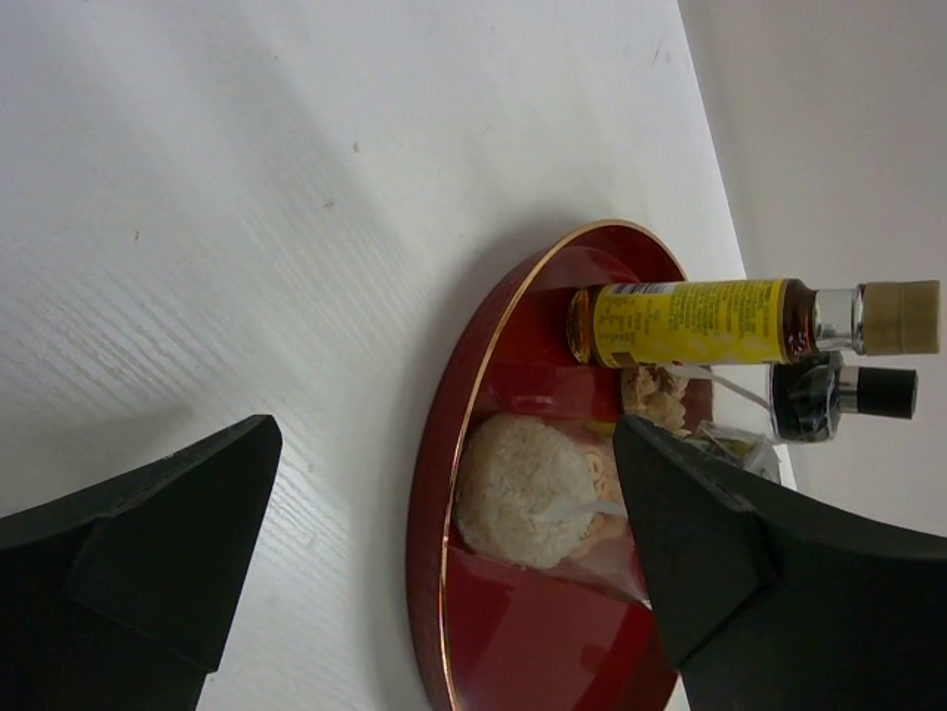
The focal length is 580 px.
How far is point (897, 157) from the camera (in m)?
0.455
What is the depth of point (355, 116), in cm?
19.9
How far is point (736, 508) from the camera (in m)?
0.082
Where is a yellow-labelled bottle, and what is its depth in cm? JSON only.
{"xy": [774, 319], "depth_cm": 23.6}
